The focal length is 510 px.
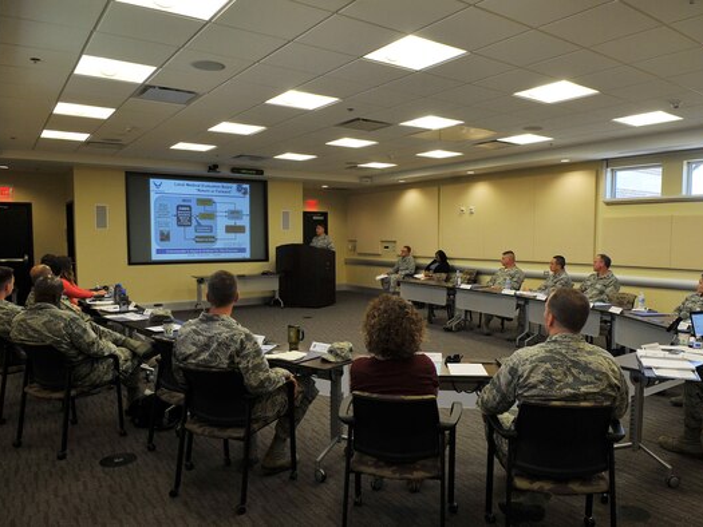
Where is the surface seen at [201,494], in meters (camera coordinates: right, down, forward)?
(-0.85, 1.31, 2.92)

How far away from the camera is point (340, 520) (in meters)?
2.64

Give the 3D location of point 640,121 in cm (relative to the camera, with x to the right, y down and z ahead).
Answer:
(353, -174, 611)

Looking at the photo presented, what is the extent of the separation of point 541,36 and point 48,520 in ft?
13.7

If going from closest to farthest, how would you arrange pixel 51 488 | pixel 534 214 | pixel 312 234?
pixel 51 488, pixel 534 214, pixel 312 234

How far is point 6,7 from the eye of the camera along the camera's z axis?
10.3ft

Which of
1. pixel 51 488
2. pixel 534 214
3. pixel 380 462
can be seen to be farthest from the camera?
pixel 534 214

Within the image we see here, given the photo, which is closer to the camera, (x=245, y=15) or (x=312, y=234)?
(x=245, y=15)

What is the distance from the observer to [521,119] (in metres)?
6.08

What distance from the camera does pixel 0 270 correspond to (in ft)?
13.6

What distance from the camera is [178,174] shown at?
9.90m

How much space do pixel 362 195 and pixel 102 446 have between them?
34.2 ft

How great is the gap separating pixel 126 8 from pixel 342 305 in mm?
8051

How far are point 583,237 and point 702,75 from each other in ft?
14.1

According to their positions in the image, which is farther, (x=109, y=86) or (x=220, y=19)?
(x=109, y=86)

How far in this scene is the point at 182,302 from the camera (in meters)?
10.2

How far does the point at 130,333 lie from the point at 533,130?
5.49 metres

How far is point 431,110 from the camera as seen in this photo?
5653 millimetres

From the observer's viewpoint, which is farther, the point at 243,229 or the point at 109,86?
the point at 243,229

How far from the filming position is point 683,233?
7001 millimetres

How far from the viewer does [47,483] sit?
10.1ft

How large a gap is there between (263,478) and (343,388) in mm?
994

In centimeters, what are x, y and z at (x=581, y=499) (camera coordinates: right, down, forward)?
(130, 133, 283)
